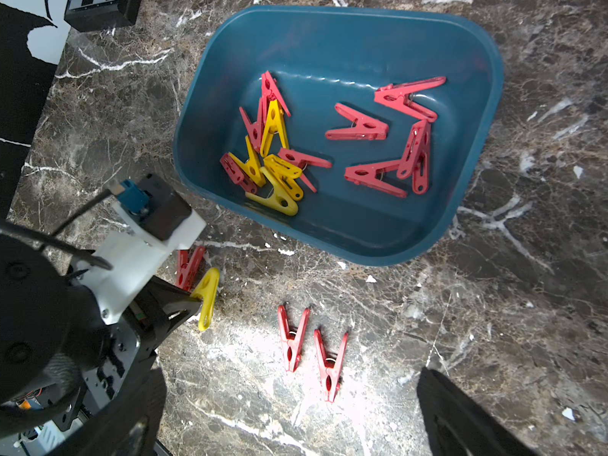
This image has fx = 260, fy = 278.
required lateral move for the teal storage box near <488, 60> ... Right
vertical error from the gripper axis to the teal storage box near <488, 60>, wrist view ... 4.2 inches up
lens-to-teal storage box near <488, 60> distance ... 6.2 inches
